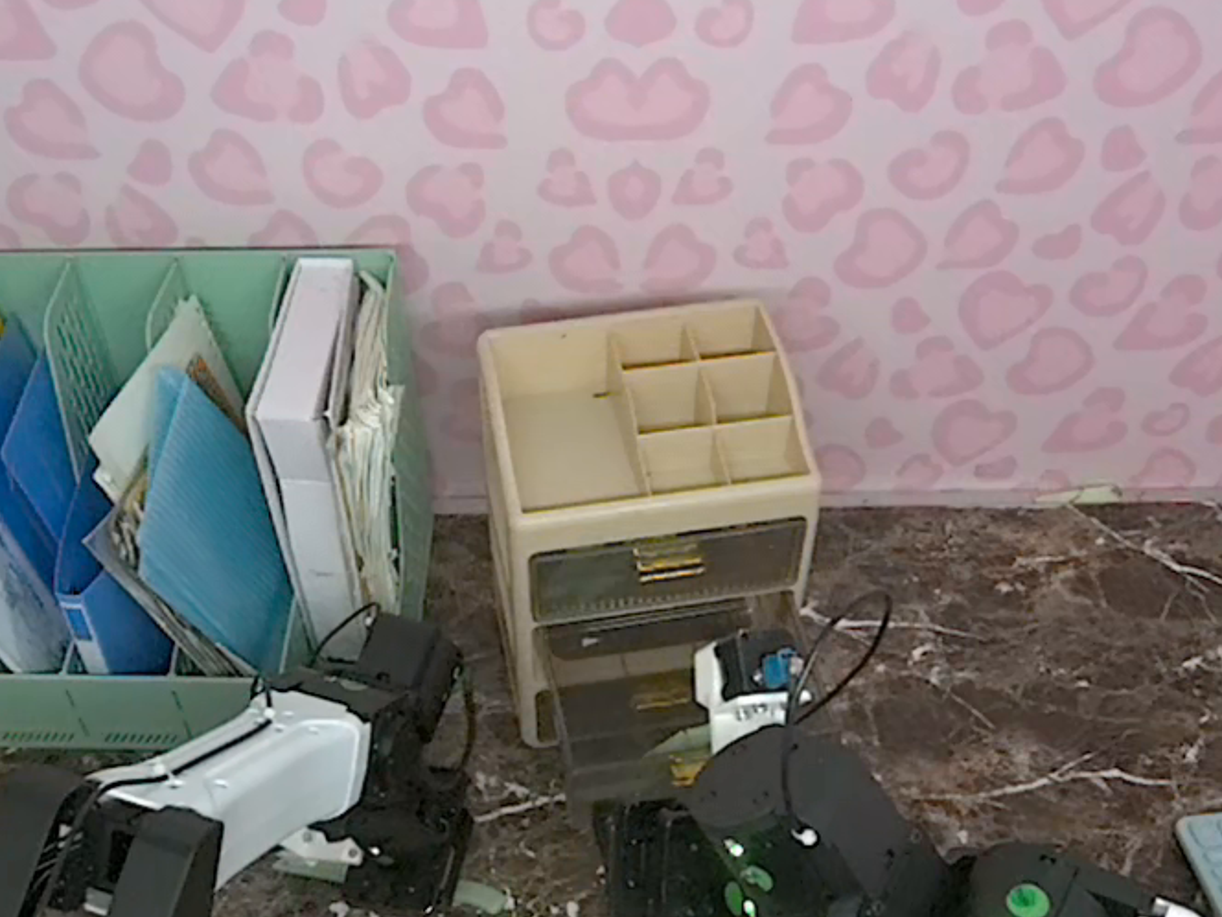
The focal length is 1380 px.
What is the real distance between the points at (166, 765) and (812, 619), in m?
0.675
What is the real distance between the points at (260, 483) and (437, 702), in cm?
22.8
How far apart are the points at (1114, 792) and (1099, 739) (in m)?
0.048
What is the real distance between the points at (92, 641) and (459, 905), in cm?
32.6
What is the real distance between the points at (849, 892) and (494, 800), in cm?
53.7
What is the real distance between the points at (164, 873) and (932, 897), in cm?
30.3
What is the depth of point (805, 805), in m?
0.512
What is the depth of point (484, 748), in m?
1.077
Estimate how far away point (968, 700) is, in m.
1.100
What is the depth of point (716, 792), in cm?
55.5
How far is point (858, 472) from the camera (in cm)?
125.8
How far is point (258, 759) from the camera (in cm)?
64.6
